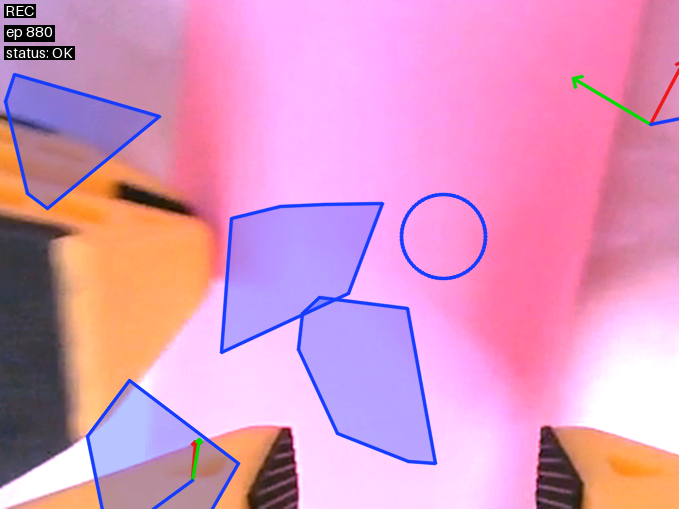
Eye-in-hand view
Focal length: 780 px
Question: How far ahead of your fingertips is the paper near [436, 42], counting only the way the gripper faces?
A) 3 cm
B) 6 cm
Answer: B)

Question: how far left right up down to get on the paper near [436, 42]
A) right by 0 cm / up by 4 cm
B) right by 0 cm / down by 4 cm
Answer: A)

